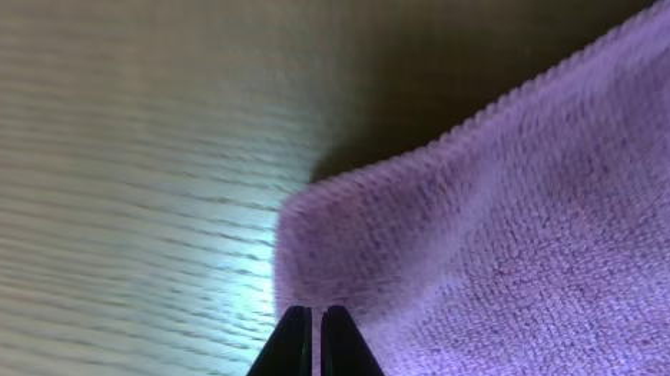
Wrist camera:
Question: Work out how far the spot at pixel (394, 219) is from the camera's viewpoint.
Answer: 11.4 cm

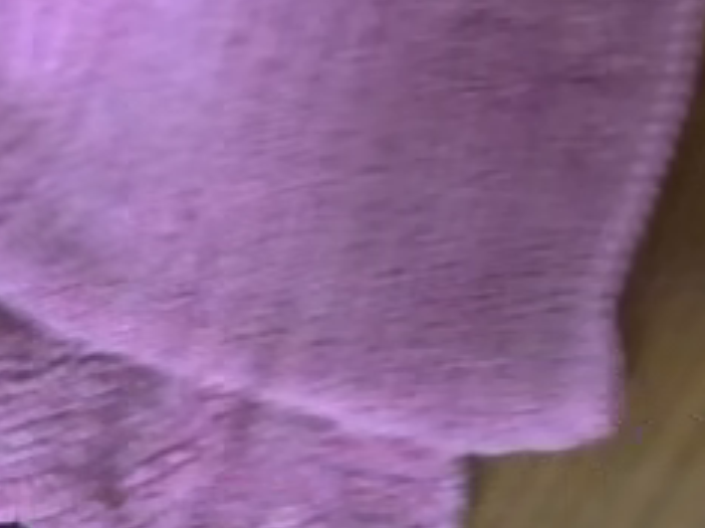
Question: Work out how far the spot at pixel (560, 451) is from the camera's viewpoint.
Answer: 14.8 cm

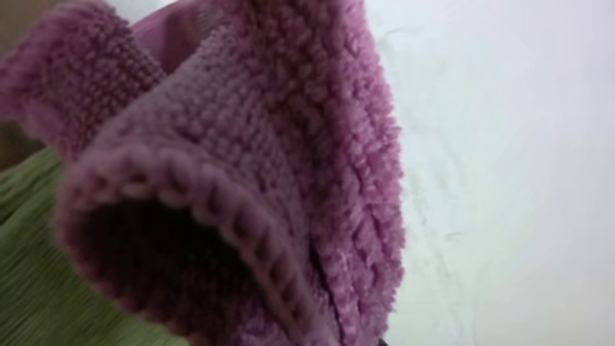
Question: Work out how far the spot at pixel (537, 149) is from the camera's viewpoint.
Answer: 25.0 cm

